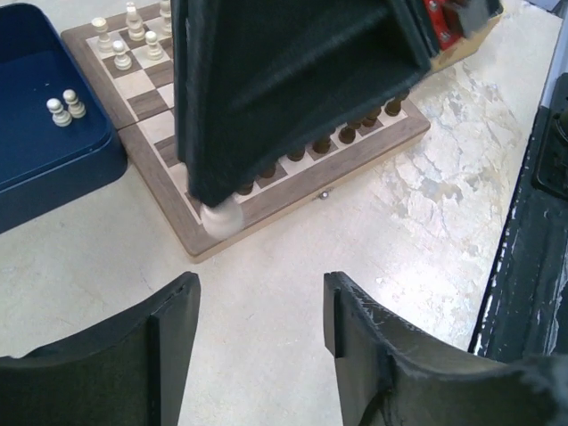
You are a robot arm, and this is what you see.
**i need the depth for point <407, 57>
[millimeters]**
101

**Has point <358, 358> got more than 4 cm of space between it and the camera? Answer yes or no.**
Yes.

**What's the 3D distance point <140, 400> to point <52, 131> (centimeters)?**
36.7

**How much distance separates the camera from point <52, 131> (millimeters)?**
373

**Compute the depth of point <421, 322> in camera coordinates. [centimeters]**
34.4

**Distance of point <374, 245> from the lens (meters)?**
0.371

